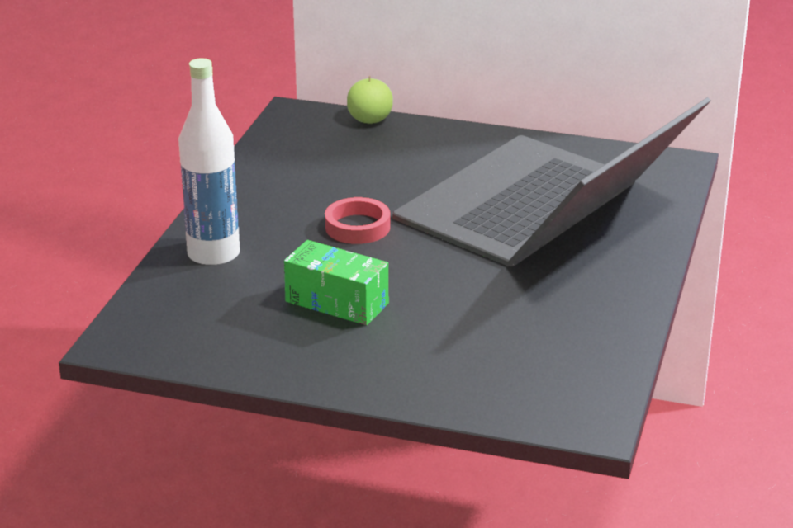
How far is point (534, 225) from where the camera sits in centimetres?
252.6

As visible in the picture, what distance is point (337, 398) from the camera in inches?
85.82

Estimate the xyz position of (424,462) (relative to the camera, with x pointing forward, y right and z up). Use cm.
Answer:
(303.9, 5.1, -35.5)

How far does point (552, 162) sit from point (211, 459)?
33.36 inches

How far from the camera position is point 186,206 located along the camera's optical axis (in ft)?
7.969

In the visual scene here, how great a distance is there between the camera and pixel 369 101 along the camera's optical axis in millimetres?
2796

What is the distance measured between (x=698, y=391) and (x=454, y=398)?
1101 millimetres

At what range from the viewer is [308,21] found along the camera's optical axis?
300.3 cm

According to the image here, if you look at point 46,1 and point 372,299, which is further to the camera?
point 46,1

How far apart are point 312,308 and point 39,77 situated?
7.458ft

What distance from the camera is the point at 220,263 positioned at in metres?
2.462

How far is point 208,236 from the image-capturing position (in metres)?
2.435

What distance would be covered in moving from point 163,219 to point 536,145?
1.279m

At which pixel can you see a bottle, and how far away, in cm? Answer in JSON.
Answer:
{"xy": [207, 175], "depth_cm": 238.3}

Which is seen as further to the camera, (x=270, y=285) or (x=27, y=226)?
(x=27, y=226)

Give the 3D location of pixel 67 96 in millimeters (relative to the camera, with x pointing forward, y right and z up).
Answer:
(4317, -835, 426)

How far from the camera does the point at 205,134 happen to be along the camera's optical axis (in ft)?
7.741
